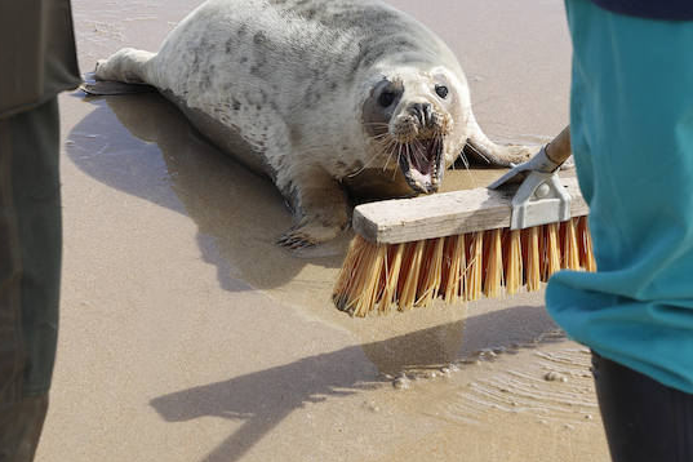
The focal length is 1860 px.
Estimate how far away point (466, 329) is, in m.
2.522
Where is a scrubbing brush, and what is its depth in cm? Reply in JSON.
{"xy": [469, 240], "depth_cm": 243.6}
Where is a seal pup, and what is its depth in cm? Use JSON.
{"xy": [316, 97], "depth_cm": 312.6}
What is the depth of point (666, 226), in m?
1.604
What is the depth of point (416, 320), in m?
2.538
